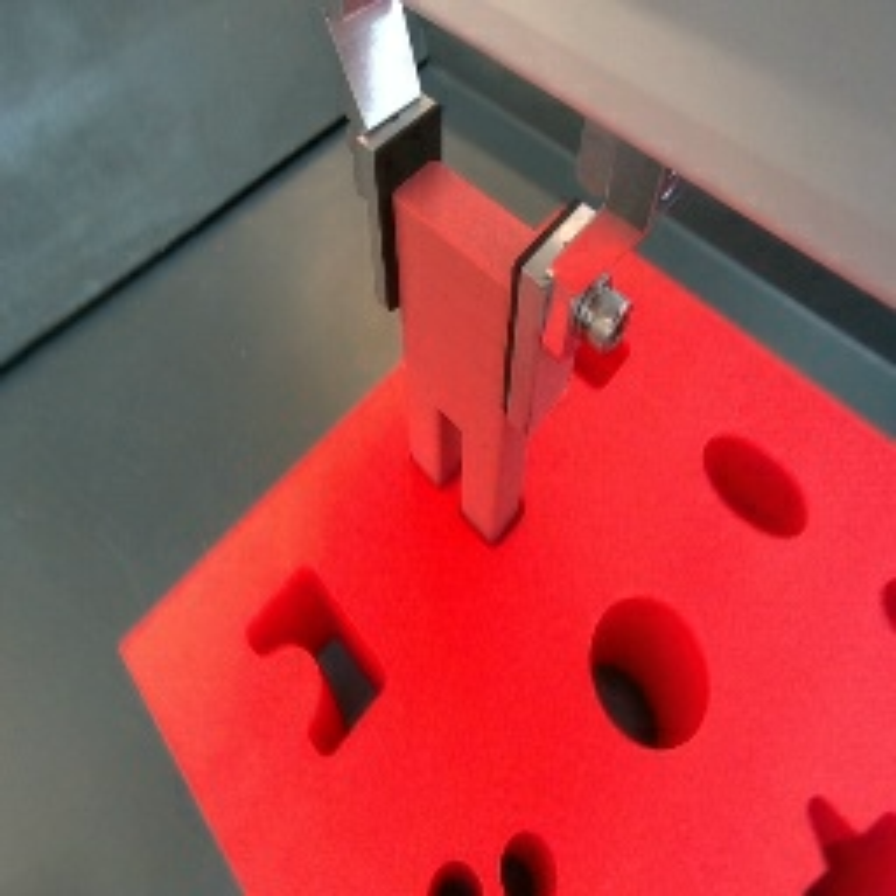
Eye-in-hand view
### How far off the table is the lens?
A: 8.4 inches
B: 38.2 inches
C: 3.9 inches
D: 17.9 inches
A

